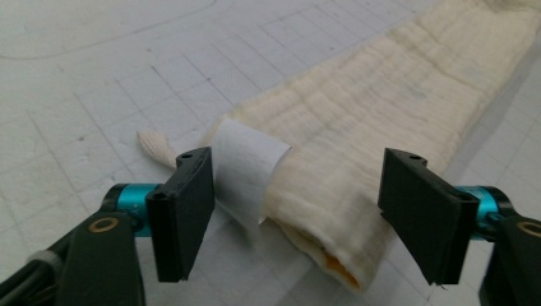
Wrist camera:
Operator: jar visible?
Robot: no
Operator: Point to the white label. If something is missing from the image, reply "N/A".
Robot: column 246, row 166
